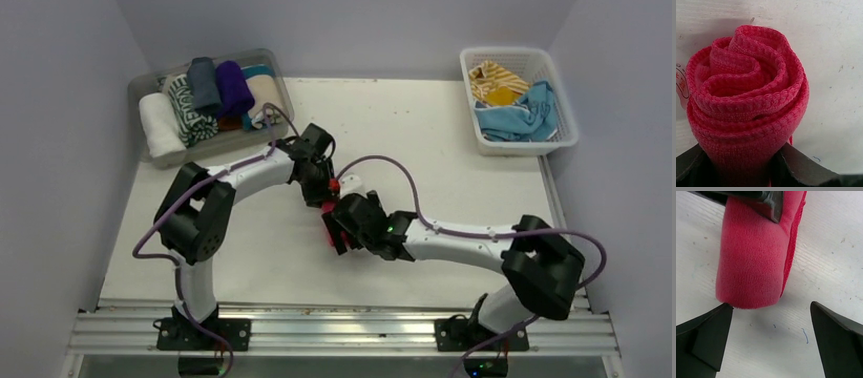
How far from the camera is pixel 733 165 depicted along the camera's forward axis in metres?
0.09

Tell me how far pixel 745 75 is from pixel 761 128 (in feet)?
0.09

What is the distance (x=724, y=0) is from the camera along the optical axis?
0.387ft

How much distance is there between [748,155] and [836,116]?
0.17 metres

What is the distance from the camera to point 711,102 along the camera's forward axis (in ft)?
0.27

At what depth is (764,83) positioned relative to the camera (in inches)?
4.07

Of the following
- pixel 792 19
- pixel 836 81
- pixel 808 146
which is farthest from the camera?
pixel 808 146

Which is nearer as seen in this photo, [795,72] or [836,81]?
[795,72]

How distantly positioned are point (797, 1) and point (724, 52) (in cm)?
6.4

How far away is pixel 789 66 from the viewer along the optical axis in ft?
0.36

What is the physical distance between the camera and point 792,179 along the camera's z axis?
0.213ft

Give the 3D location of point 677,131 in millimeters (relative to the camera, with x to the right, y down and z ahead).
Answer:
(-69, 29, 155)

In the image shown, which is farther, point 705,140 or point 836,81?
point 836,81

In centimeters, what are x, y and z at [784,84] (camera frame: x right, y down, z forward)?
(0.7, -0.4, 9.9)

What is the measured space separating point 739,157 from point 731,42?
0.197ft

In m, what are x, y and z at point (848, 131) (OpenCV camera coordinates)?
(0.098, 0.048, 0.270)

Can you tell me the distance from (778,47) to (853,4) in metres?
0.08

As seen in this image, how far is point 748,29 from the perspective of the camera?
12.0 centimetres

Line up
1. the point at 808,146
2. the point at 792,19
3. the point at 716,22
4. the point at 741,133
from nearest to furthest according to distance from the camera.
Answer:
the point at 741,133 < the point at 716,22 < the point at 792,19 < the point at 808,146

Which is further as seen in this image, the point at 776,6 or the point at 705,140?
the point at 776,6

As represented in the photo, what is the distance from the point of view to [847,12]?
0.16 m

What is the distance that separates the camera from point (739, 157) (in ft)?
0.30

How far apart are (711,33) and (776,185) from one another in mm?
92
